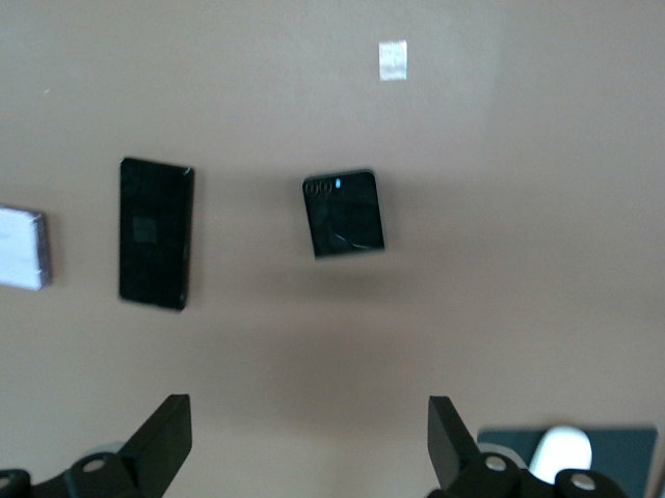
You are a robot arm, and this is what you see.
Which way would a fan aimed from the squarish black folded phone at pixel (345, 212) at the pale lavender-white phone at pixel (21, 247) push the air, left or right as seen by the camera? -> left
If a bug swapped left and right in a detector, which object would it wrongly call the left one, the squarish black folded phone at pixel (345, 212) or the pale lavender-white phone at pixel (21, 247)? -> the squarish black folded phone
If you cut the picture in two and binned the half without the long black slab phone at pixel (156, 233), which half, right or left, did you bin? -> right
Which of the image's two halves, left or right, should you print if you want the long black slab phone at pixel (156, 233) out of the print? -> right
